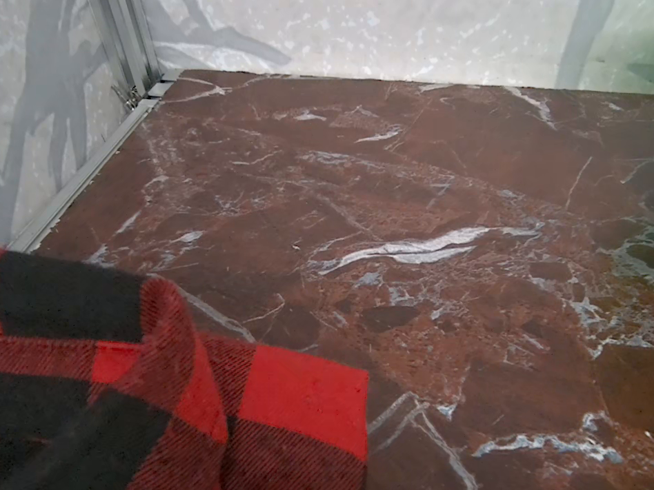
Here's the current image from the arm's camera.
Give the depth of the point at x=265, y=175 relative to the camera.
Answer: approx. 31.1 cm
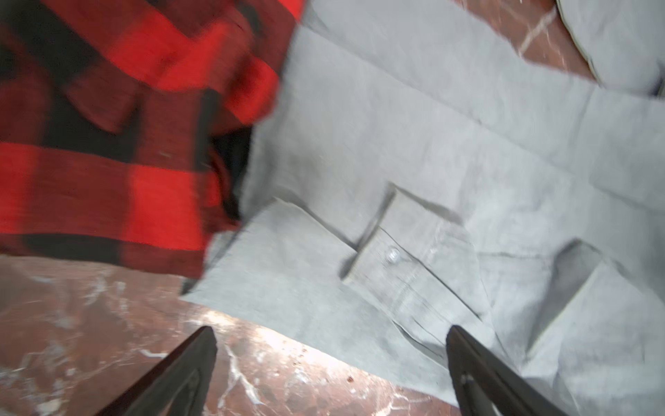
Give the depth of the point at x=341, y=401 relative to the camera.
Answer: approx. 21.2 cm
